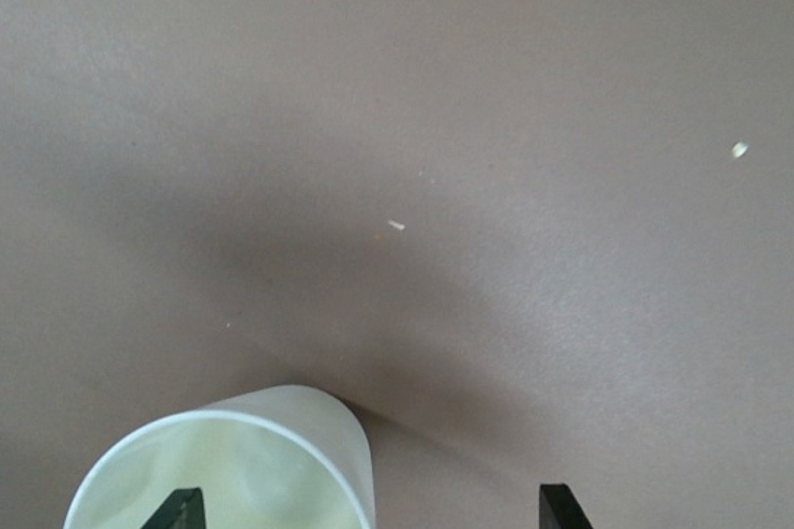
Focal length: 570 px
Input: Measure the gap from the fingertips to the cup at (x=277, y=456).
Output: 5.9 centimetres from the fingertips.
